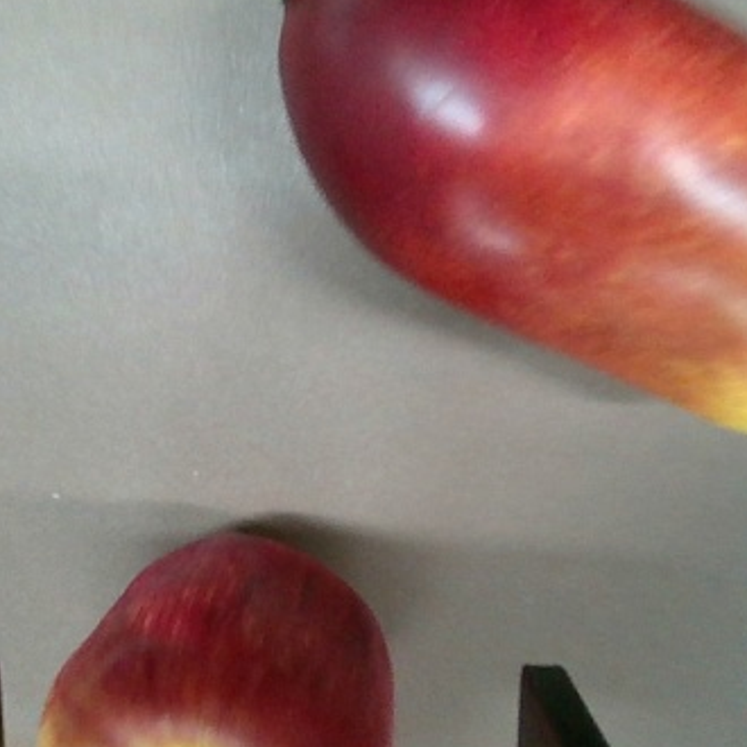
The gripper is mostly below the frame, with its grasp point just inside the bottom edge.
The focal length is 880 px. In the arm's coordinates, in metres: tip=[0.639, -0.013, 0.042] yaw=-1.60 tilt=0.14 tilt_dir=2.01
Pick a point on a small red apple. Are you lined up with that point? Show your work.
Small red apple: pixel (218, 720)
Going straight down, the gripper lands at: (260, 712)
Offset right in the picture: about -0.004 m
Offset up in the picture: about 0.007 m
Picture right, in the arm's axes = (cos(yaw), sin(yaw)) = (cos(-1.60), sin(-1.60)) = (-0.029, -1.000)
Picture up, in the arm's axes = (-sin(yaw), cos(yaw)) = (1.000, -0.029)
Move = offset right * picture right + offset up * picture up = -0.004 * (-0.029, -1.000) + 0.007 * (1.000, -0.029) = (0.007, 0.004) m
Target = tip + move = (0.639, -0.013) + (0.007, 0.004) = (0.646, -0.009) m
Distance to move = sqrt(0.007^2 + 0.004^2) = 0.008 m
Lined up (within 0.02 m)? 0.008 < 0.02, so yes
